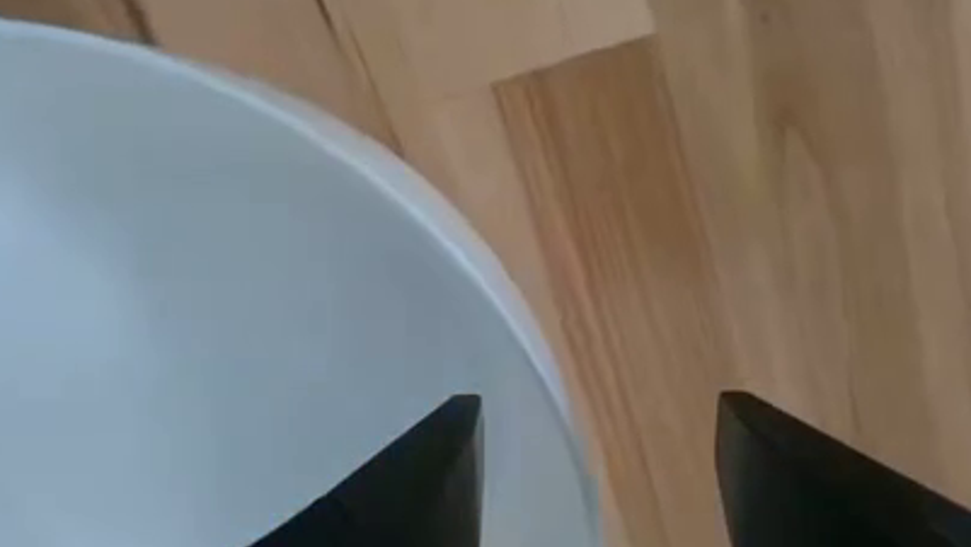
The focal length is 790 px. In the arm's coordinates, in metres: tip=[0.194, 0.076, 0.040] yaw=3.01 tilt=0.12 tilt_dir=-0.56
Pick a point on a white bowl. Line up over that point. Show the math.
White bowl: at (119, 294)
Spot straight below the gripper: (615, 304)
Gap right in the image: about -0.099 m
Gap up in the image: about 0.002 m
Image right, in the arm's axes = (cos(yaw), sin(yaw)) = (cos(3.01), sin(3.01)) = (-0.991, 0.131)
Image up, in the arm's axes = (-sin(yaw), cos(yaw)) = (-0.131, -0.991)
Move = gap right * image right + gap up * image up = -0.099 * (-0.991, 0.131) + 0.002 * (-0.131, -0.991) = (0.098, -0.015) m
Target = tip + move = (0.194, 0.076) + (0.098, -0.015) = (0.292, 0.061) m
Length of the move = sqrt(0.098^2 + (-0.015)^2) = 0.099 m
Already lined up (within 0.02 m)? 0.099 >= 0.02, so no
